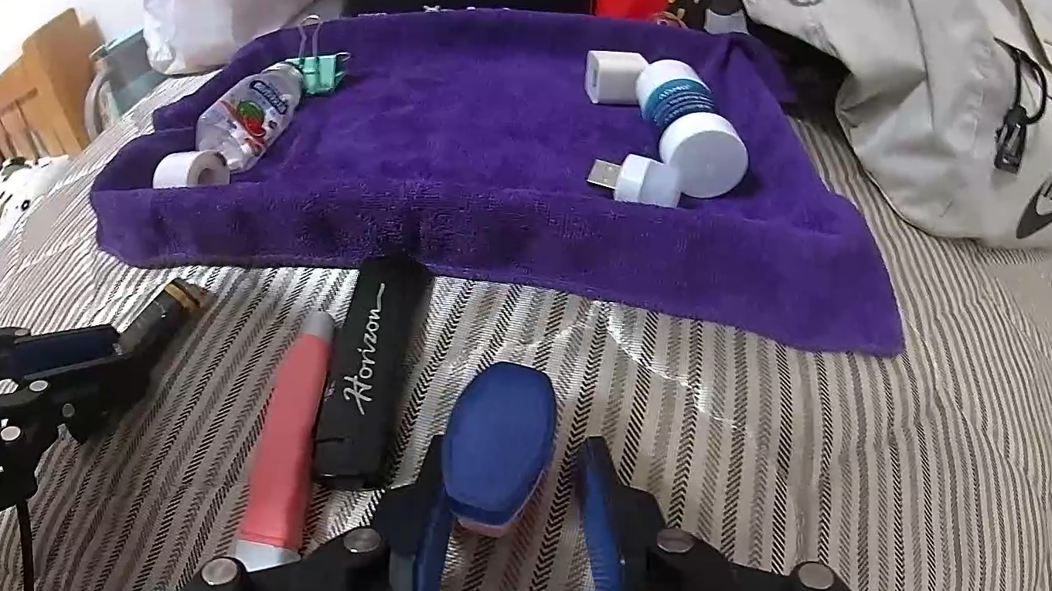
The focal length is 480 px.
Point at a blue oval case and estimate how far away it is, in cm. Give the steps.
Pixel: (502, 422)
Opposite edges: (445, 434), (550, 460)
Size in the image = sqrt((550 - 445)^2 + (460 - 434)^2) = 108 px
Physical size: about 2.3 cm
Distance = focal length * physical size / size in the image = 480 * 2.3 / 108 = 10.2 cm
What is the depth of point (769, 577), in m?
0.07
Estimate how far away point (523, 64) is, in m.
0.27
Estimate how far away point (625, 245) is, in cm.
14.0
